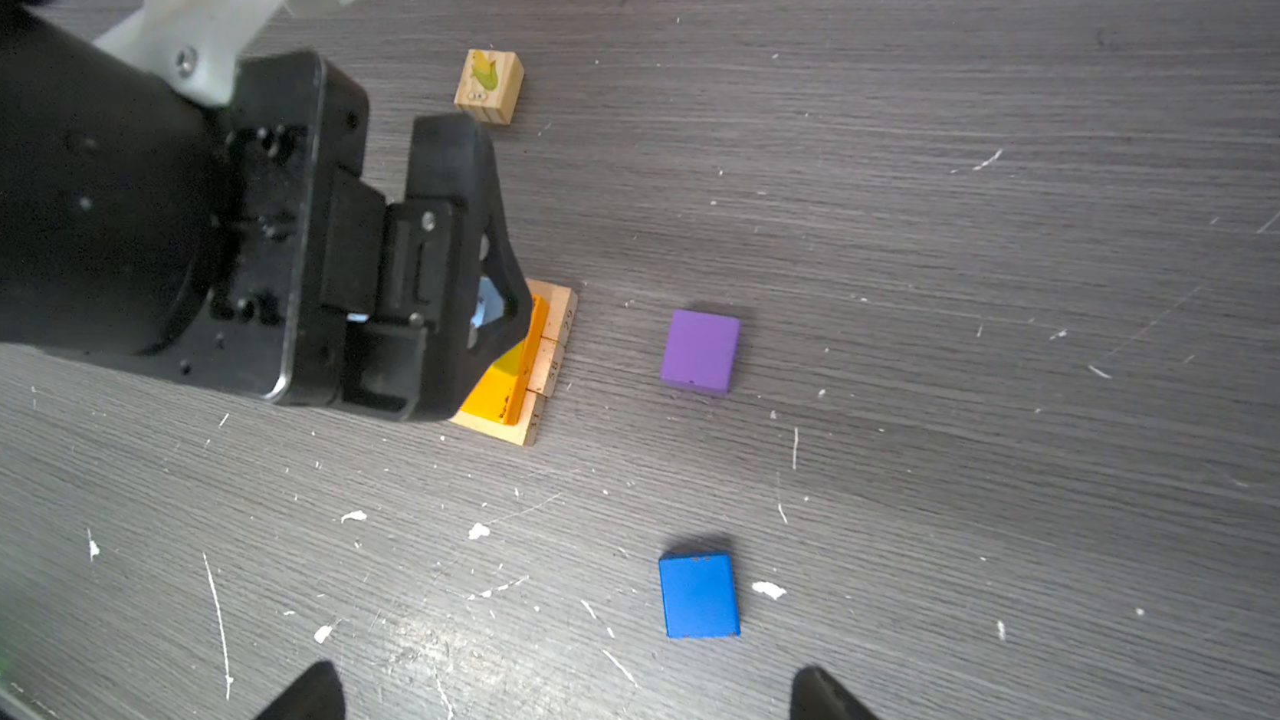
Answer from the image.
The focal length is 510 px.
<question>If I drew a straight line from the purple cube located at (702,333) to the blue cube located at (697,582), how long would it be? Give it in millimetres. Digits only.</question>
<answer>99</answer>
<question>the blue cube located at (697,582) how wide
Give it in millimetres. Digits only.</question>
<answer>30</answer>
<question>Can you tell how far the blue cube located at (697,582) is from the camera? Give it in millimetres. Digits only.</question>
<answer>213</answer>
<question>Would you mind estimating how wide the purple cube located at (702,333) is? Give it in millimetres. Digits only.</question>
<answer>29</answer>
